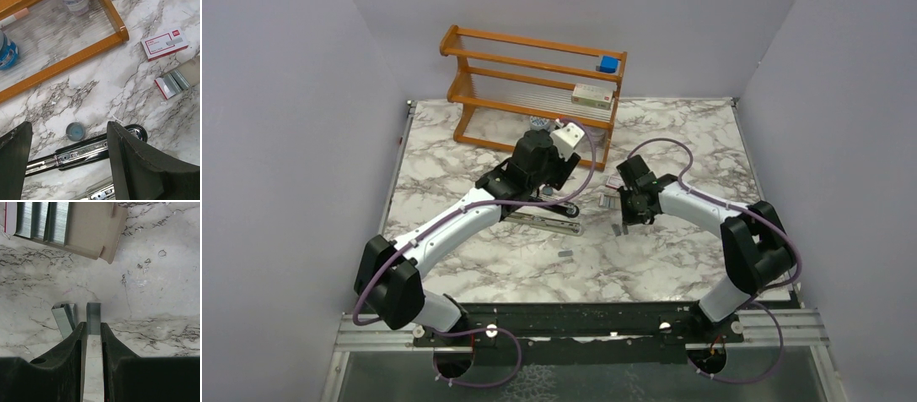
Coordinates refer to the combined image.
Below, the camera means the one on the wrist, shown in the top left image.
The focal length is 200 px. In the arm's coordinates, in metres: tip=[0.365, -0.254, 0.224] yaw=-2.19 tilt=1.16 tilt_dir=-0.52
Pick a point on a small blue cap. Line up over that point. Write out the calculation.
Small blue cap: pixel (75, 131)
Going straight down, the gripper lands at: (100, 142)
Gap right in the picture ≈ -0.043 m
Gap up in the picture ≈ 0.019 m
Picture right, in the arm's axes = (cos(yaw), sin(yaw)) = (cos(-2.19), sin(-2.19)) = (-0.580, -0.814)
Picture up, in the arm's axes = (-sin(yaw), cos(yaw)) = (0.814, -0.580)
Move = gap right × picture right + gap up × picture up = -0.043 × (-0.580, -0.814) + 0.019 × (0.814, -0.580) = (0.040, 0.024) m
New position = tip + move = (0.365, -0.254) + (0.040, 0.024) = (0.405, -0.230) m
Distance to move = √(0.040² + 0.024²) = 0.047 m
Lined up already (within 0.02 m)? 0.047 ≥ 0.02, so no
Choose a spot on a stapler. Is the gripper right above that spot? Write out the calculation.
Stapler: pixel (86, 151)
Going straight down, the gripper lands at: (100, 142)
Gap right in the picture ≈ -0.024 m
Gap up in the picture ≈ -0.012 m
Picture right, in the arm's axes = (cos(yaw), sin(yaw)) = (cos(-2.19), sin(-2.19)) = (-0.580, -0.814)
Picture up, in the arm's axes = (-sin(yaw), cos(yaw)) = (0.814, -0.580)
Move = gap right × picture right + gap up × picture up = -0.024 × (-0.580, -0.814) + (-0.012) × (0.814, -0.580) = (0.004, 0.026) m
New position = tip + move = (0.365, -0.254) + (0.004, 0.026) = (0.369, -0.228) m
Distance to move = √(0.004² + 0.026²) = 0.026 m
Lined up (within 0.02 m)? 0.026 ≥ 0.02, so no
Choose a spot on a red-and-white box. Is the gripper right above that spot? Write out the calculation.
Red-and-white box: pixel (164, 44)
Going straight down, the gripper lands at: (100, 142)
Gap right in the picture ≈ 0.114 m
Gap up in the picture ≈ 0.161 m
Picture right, in the arm's axes = (cos(yaw), sin(yaw)) = (cos(-2.19), sin(-2.19)) = (-0.580, -0.814)
Picture up, in the arm's axes = (-sin(yaw), cos(yaw)) = (0.814, -0.580)
Move = gap right × picture right + gap up × picture up = 0.114 × (-0.580, -0.814) + 0.161 × (0.814, -0.580) = (0.065, -0.186) m
New position = tip + move = (0.365, -0.254) + (0.065, -0.186) = (0.430, -0.440) m
Distance to move = √(0.065² + (-0.186)²) = 0.197 m
Lined up (within 0.02 m)? 0.197 ≥ 0.02, so no
